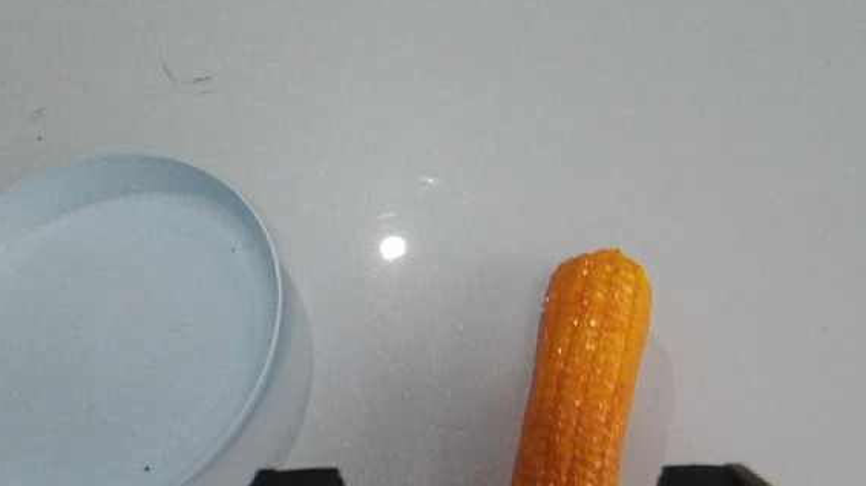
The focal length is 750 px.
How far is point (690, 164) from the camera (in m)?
0.368
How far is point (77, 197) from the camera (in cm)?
39.3
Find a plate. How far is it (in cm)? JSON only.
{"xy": [127, 345], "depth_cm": 35.4}
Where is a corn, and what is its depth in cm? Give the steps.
Position in the image: (581, 420)
Opposite edges: (524, 415), (625, 434)
Size in the image = √((625 - 524)² + (434 - 415)²) = 103 px
Real size ≈ 3.9 cm
Distance = focal length · real size / size in the image = 750 · 3.9 / 103 = 28.4 cm
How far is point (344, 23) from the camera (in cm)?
42.8
